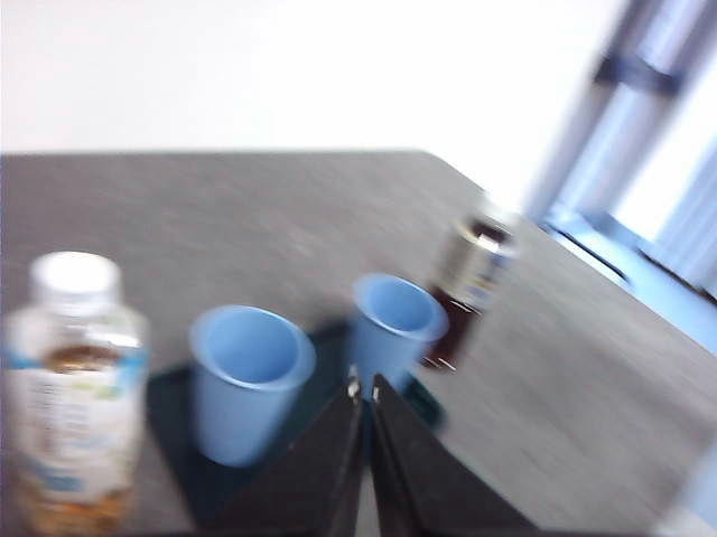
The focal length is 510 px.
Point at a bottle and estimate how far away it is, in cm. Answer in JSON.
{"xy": [482, 248], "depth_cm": 49.8}
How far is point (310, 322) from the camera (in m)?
0.60
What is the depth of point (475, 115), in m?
1.29
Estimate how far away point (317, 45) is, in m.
0.87
